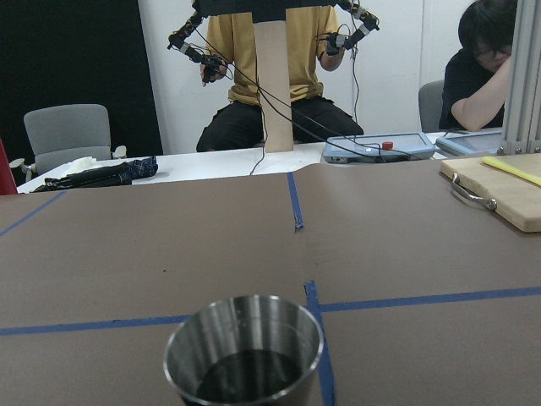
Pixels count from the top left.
**Question:** If you measured straight from the spot at (87, 348) to the spot at (516, 368) with a ruler, what would you get?
**Answer:** 30.2 cm

**Question:** Guess how far the spot at (286, 37) is from the lens.
**Answer:** 117.6 cm

**Question:** distance camera the spot at (516, 368)
**Answer:** 24.8 cm

**Question:** Please tell me the depth of the spot at (225, 381) as seen from the camera.
**Answer:** 13.8 cm

**Question:** closest to cam between the spot at (489, 19) and the spot at (235, 337)?
**Answer:** the spot at (235, 337)

**Question:** Distance, the spot at (235, 337) to the spot at (225, 381)?
**Answer:** 1.5 cm

**Question:** i need the depth for the spot at (87, 348)
**Answer:** 30.3 cm

**Question:** Let me check the distance from the spot at (489, 19) to the spot at (362, 301).
**Answer:** 132.5 cm

